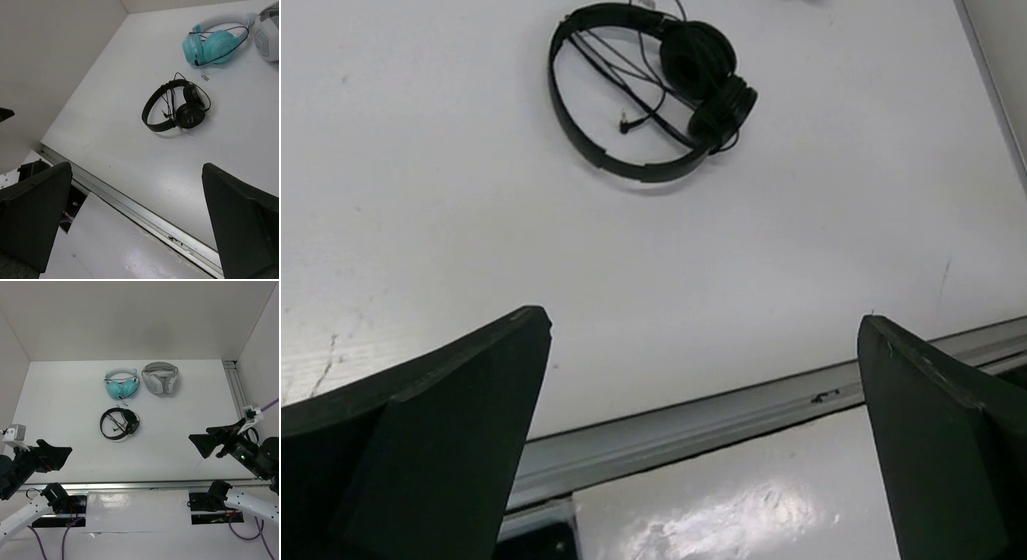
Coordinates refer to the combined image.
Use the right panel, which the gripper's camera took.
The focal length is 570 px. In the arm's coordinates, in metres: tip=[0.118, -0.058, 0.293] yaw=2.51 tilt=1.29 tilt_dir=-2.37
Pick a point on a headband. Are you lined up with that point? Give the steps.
Headband: pixel (620, 167)
Going straight down, the gripper lands at: (500, 411)
Gap right in the picture ≈ 0.063 m
Gap up in the picture ≈ 0.196 m
Picture right, in the arm's axes = (cos(yaw), sin(yaw)) = (cos(2.51), sin(2.51)) = (-0.807, 0.590)
Picture up, in the arm's axes = (-sin(yaw), cos(yaw)) = (-0.590, -0.807)
Move = gap right · picture right + gap up · picture up = 0.063 · (-0.807, 0.590) + 0.196 · (-0.590, -0.807) = (-0.166, -0.121) m
Target = tip + move = (0.118, -0.058) + (-0.166, -0.121) = (-0.048, -0.179) m
Distance to move = √((-0.166)² + (-0.121)²) = 0.205 m
Lined up (within 0.02 m)? 0.205 ≥ 0.02, so no
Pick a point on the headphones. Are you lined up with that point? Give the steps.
Headphones: pixel (648, 85)
Going straight down, the gripper lands at: (500, 411)
Gap right in the picture ≈ 0.090 m
Gap up in the picture ≈ 0.299 m
Picture right, in the arm's axes = (cos(yaw), sin(yaw)) = (cos(2.51), sin(2.51)) = (-0.807, 0.590)
Picture up, in the arm's axes = (-sin(yaw), cos(yaw)) = (-0.590, -0.807)
Move = gap right · picture right + gap up · picture up = 0.090 · (-0.807, 0.590) + 0.299 · (-0.590, -0.807) = (-0.249, -0.188) m
Target = tip + move = (0.118, -0.058) + (-0.249, -0.188) = (-0.131, -0.246) m
Distance to move = √((-0.249)² + (-0.188)²) = 0.312 m
Lined up (within 0.02 m)? 0.312 ≥ 0.02, so no
